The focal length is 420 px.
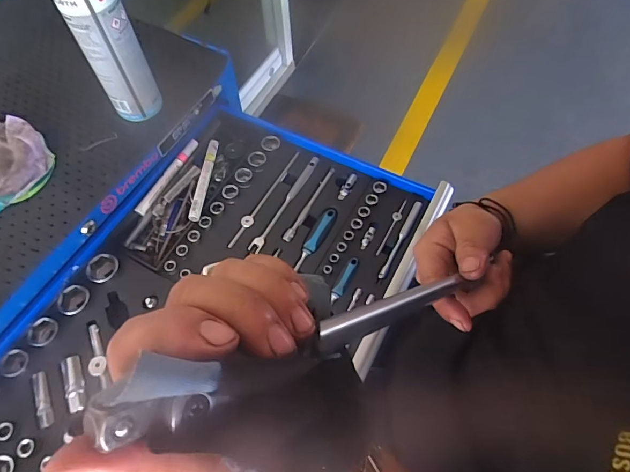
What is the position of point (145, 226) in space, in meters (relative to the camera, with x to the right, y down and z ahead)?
(-0.243, -0.014, 0.599)

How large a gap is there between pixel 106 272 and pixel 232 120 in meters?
0.296

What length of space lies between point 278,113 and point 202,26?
61.6cm

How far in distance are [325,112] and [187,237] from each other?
148.6 cm

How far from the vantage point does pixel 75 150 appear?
556 millimetres

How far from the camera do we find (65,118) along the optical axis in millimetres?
586

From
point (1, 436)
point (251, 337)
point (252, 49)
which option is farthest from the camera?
point (252, 49)

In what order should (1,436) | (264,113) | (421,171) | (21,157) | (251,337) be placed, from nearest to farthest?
(251,337) → (1,436) → (21,157) → (264,113) → (421,171)

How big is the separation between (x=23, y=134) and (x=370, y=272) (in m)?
0.486

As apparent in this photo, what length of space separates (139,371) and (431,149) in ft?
8.786

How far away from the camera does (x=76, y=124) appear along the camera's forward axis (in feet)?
1.905

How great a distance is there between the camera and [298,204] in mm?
614

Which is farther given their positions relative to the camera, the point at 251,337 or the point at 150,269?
the point at 150,269

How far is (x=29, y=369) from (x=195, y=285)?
1.542 feet

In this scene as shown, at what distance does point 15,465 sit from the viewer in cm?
43.8

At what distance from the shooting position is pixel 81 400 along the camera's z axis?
1.578 ft

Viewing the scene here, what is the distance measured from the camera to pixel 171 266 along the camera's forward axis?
1.834 feet

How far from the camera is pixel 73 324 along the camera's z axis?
52.4 cm

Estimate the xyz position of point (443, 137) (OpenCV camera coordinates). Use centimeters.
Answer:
(80.8, -62.0, 262.2)

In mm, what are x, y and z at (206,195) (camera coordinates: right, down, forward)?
(-160, -60, 614)

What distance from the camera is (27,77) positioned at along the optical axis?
63.1 cm

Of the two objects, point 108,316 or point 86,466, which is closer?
point 86,466

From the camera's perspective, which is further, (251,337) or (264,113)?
(264,113)
